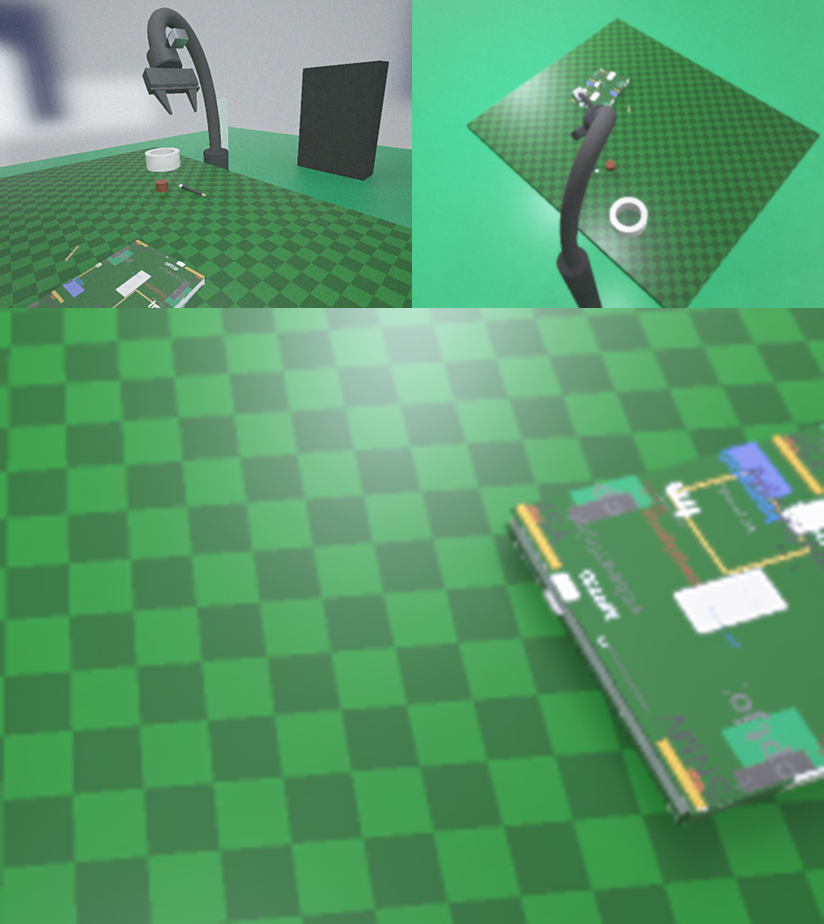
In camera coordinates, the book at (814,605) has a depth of 40 cm.
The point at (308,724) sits 35 cm from the camera.
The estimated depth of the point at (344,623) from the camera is 37 cm.
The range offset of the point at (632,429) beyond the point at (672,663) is 8 cm.
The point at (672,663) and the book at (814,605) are 6 cm apart.
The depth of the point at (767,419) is 47 cm.
